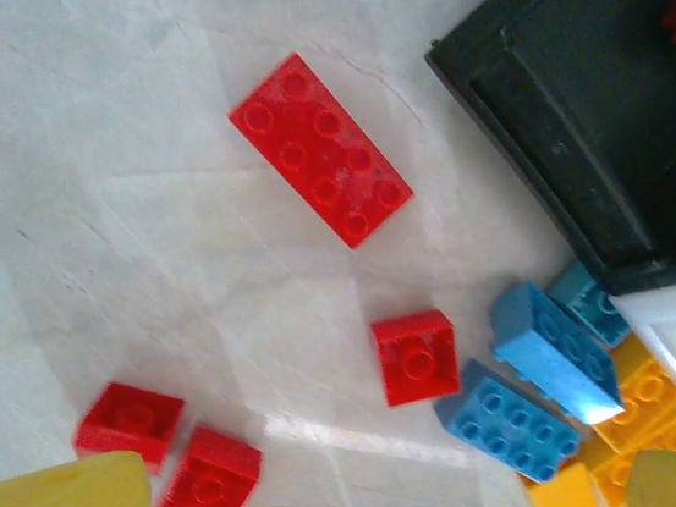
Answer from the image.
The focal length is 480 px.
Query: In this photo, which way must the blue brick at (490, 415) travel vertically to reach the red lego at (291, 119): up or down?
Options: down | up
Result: up
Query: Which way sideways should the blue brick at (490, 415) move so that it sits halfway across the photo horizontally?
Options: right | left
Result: left
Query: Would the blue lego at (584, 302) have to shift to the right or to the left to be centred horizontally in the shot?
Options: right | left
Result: left
